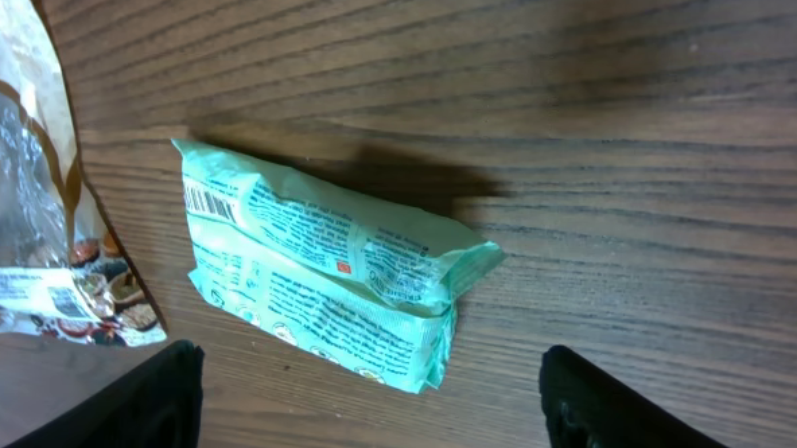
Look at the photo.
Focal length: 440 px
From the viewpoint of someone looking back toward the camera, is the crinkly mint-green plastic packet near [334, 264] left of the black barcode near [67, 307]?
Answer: Yes.
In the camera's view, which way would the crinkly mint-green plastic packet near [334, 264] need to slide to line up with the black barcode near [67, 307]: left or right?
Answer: Left.
